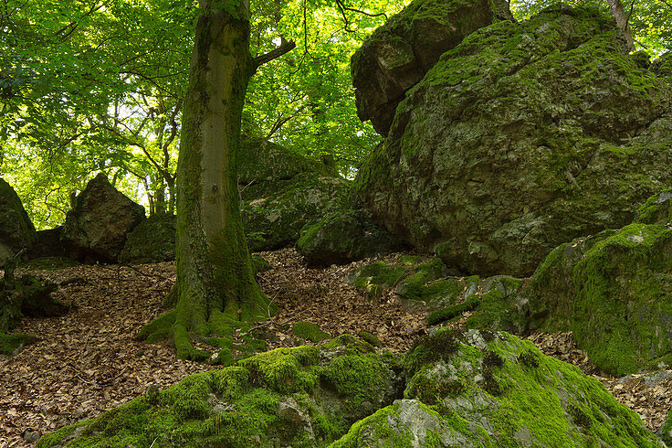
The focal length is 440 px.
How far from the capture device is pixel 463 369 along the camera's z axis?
302cm

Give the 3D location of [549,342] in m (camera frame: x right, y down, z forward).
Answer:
(3.16, 1.78, 6.82)

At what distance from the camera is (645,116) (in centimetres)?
973

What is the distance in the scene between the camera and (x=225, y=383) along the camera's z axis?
3.03 m

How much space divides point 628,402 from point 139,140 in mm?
18082

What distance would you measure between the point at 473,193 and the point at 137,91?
844 centimetres

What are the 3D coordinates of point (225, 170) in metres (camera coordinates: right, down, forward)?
(-2.15, -1.03, 8.47)

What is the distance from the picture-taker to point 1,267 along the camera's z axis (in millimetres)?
12269

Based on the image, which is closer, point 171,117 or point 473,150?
point 473,150

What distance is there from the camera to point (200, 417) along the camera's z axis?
2.77m

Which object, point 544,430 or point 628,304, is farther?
point 628,304

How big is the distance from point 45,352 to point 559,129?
10.8 metres

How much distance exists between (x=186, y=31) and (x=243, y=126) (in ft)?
26.7

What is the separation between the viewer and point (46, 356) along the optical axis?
714 centimetres

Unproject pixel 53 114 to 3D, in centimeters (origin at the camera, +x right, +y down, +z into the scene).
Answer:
(-629, -241, 949)

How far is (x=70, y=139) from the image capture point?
10.9m

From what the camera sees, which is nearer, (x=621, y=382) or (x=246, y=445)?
(x=246, y=445)

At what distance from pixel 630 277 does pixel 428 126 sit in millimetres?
5768

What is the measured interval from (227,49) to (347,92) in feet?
34.3

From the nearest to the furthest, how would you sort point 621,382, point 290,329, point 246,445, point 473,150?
point 246,445, point 621,382, point 290,329, point 473,150

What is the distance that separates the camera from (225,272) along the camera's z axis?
8160 millimetres

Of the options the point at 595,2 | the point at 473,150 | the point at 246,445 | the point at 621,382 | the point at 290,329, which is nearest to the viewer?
the point at 246,445

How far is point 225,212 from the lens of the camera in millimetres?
8359
